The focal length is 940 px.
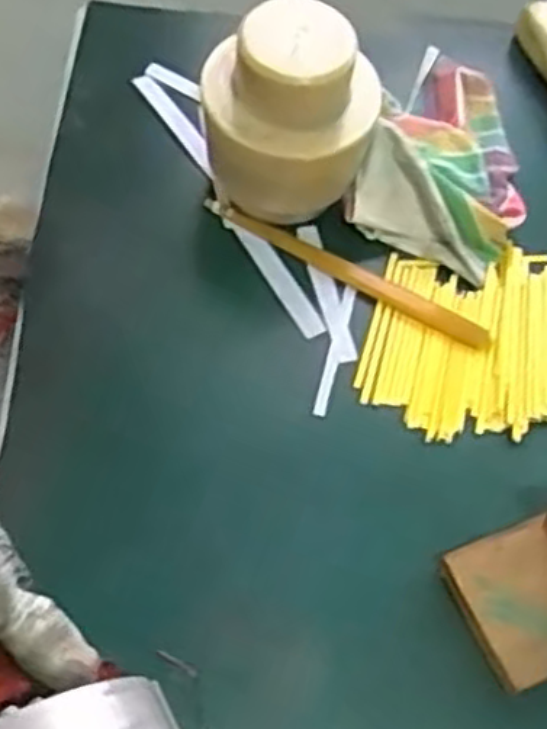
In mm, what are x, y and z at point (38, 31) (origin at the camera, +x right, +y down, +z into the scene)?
(-330, -467, 1353)

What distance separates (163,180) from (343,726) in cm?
37.7

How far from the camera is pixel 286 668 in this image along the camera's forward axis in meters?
0.514

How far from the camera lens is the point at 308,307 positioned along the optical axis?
2.028 feet

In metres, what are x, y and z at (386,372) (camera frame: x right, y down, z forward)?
(0.072, 0.005, 0.595)

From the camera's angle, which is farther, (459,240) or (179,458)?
(459,240)

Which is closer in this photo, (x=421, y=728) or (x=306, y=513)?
(x=421, y=728)

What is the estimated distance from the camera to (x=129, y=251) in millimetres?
634

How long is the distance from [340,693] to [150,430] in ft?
0.631

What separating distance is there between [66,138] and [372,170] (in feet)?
0.717

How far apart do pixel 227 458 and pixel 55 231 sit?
0.645 ft

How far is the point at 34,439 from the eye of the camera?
567 millimetres

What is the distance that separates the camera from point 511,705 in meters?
0.498

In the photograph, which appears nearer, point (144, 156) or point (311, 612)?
point (311, 612)

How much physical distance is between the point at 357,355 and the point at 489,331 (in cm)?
9.0

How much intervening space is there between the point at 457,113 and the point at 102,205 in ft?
0.852

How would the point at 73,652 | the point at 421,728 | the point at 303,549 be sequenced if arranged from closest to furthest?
the point at 73,652
the point at 421,728
the point at 303,549

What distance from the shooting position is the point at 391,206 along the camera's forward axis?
0.639m

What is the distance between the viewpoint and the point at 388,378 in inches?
23.34

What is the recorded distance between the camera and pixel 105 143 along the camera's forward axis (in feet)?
2.213

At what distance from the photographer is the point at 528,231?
698 millimetres

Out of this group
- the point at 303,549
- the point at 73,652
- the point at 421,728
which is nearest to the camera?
the point at 73,652

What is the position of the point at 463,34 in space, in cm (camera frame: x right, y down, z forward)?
(15.2, -26.3, 76.4)
